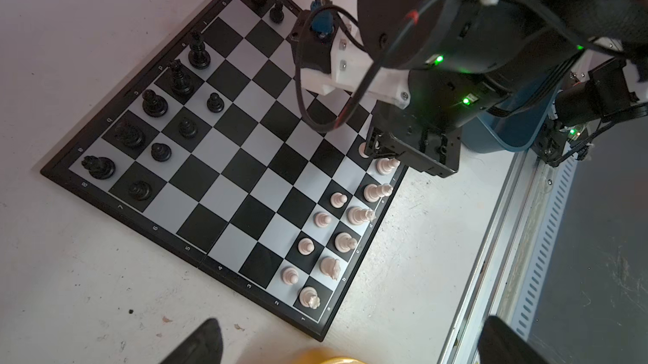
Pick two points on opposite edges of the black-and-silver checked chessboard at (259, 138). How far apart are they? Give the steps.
True span ≈ 28.4 cm
Edges: (144, 68), (383, 213)
Span in pixels = √((383 - 144)² + (213 - 68)²) = 280 px
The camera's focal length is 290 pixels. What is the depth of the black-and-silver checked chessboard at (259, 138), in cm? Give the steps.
Distance from the camera = focal length × true span / span in pixels = 290 × 28.4 / 280 = 29.4 cm
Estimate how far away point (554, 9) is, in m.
0.11
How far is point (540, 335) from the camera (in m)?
0.43
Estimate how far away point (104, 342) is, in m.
0.24
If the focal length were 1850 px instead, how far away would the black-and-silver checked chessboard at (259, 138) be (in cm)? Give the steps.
Distance from the camera = focal length × true span / span in pixels = 1850 × 28.4 / 280 = 187.6 cm
